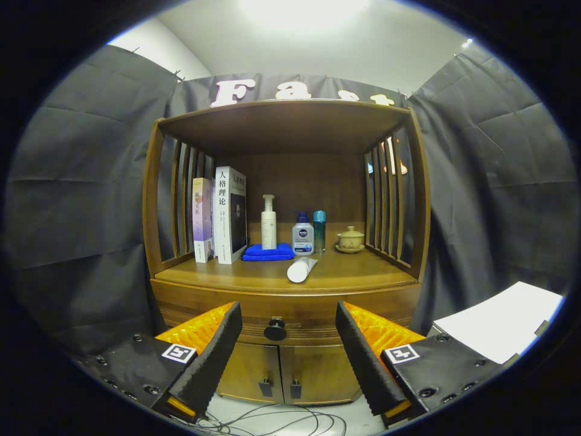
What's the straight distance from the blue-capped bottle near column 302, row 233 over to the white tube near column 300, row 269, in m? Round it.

about 0.21 meters

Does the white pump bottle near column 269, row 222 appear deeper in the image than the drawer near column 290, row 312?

yes

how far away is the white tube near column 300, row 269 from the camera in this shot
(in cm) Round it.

about 34 centimeters

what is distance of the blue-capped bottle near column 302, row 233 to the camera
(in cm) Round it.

about 55 centimeters

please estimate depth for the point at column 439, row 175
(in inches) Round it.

about 38 inches

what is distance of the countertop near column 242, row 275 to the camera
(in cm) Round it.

about 38 centimeters

